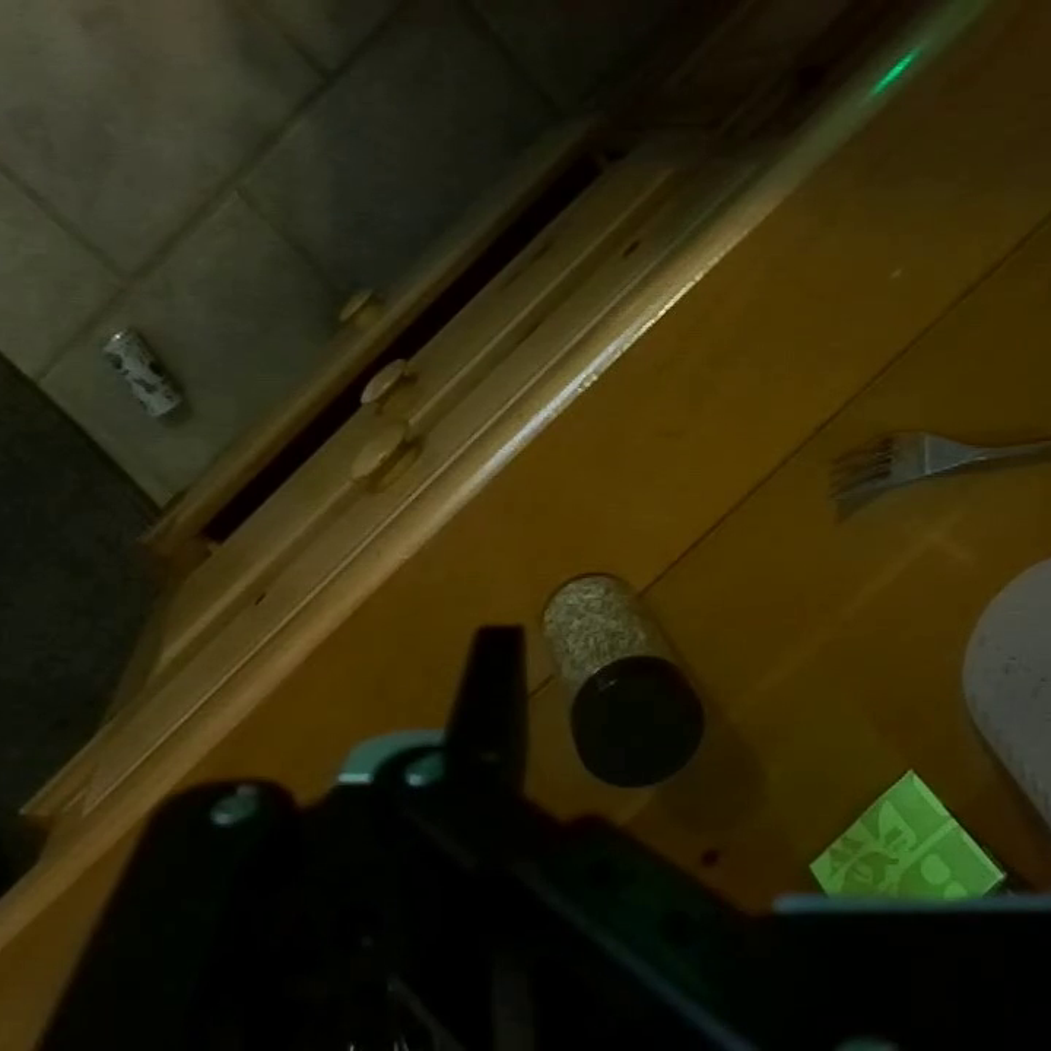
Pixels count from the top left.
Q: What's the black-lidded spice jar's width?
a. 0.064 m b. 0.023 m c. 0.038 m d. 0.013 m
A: c
